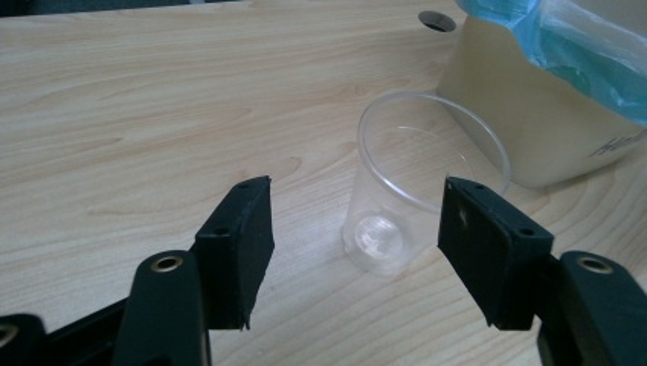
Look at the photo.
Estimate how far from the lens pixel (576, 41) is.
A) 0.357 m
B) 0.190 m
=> B
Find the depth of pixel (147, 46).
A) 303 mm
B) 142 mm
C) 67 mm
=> A
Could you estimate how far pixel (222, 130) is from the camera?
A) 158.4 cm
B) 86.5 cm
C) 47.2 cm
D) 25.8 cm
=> D
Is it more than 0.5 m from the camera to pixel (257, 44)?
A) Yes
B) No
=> B
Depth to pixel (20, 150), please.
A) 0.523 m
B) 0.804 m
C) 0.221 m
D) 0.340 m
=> C
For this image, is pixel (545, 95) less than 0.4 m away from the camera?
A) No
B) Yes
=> B
